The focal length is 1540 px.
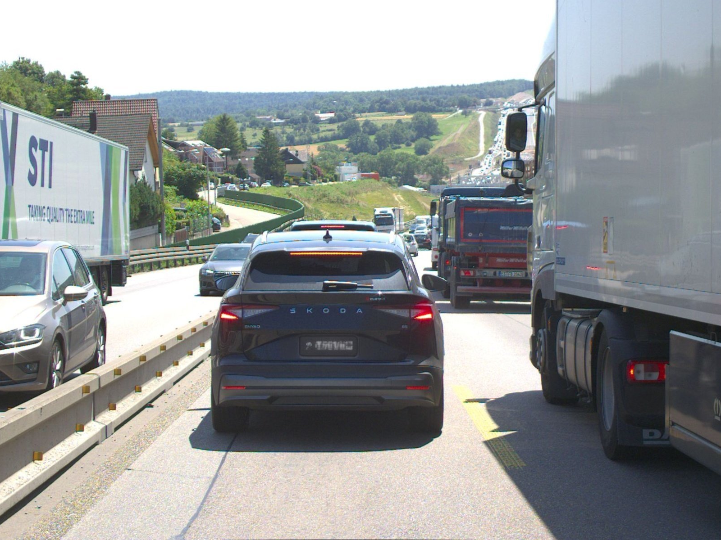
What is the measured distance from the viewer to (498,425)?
12.9m

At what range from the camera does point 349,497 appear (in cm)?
924

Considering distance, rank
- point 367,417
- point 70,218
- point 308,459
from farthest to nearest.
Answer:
1. point 70,218
2. point 367,417
3. point 308,459

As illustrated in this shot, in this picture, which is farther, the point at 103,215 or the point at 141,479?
the point at 103,215

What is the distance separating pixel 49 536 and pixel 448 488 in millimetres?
2694

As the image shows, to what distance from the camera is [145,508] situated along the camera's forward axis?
8.87m

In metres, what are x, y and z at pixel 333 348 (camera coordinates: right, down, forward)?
(-0.20, 0.57, 11.23)

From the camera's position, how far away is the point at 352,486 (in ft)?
31.9

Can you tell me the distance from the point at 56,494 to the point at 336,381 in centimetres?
242

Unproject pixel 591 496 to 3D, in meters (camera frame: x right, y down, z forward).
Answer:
(1.41, 1.37, 9.42)

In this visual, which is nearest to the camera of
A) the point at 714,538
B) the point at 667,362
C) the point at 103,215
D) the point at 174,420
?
the point at 714,538

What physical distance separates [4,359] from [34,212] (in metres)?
13.7

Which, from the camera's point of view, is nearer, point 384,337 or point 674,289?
point 674,289

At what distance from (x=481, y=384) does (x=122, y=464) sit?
6.59 meters

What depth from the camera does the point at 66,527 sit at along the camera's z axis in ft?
27.5

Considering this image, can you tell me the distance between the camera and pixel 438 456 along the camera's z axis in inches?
438

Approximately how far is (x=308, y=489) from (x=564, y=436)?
329cm

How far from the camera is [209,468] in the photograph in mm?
10403

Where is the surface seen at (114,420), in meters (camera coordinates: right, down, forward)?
(-1.93, 1.17, 12.05)

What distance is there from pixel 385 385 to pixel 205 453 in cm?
141

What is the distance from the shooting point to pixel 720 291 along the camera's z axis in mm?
7643

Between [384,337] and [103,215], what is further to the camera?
[103,215]

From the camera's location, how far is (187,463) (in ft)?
34.7
